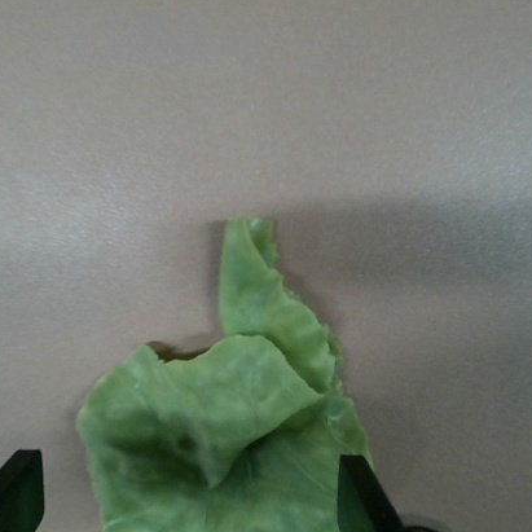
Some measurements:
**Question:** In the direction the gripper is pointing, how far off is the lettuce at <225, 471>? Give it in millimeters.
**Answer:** 16 millimeters

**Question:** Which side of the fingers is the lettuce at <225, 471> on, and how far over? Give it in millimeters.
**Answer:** right by 11 millimeters

